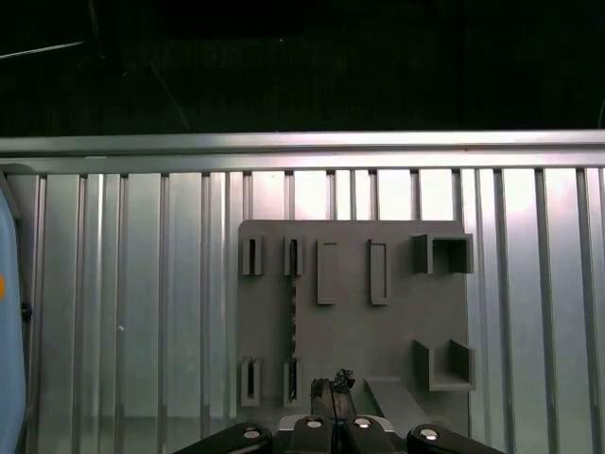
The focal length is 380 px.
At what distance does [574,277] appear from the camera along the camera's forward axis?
347 mm

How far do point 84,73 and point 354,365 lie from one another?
1.280m

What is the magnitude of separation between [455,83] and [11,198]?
1.195 m

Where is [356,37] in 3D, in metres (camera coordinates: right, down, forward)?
(0.172, -0.616, 1.182)

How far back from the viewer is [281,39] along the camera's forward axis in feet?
3.887

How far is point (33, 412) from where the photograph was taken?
1.125 ft

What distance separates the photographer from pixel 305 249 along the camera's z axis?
0.341 meters

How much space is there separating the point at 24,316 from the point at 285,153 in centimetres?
28.0

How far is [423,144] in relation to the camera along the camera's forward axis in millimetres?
356

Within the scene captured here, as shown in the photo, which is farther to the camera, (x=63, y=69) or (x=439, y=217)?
(x=63, y=69)

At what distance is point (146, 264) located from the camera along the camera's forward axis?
0.350 metres

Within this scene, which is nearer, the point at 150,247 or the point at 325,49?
the point at 150,247

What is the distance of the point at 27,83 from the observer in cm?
117.2

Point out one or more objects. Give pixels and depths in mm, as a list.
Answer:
- grey holder (397,331): 338 mm

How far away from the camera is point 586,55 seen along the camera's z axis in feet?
3.873

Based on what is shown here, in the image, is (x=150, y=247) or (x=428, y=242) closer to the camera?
(x=428, y=242)

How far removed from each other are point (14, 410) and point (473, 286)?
413mm

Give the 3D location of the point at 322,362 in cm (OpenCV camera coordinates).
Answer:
(1.8, 11.9, 33.7)
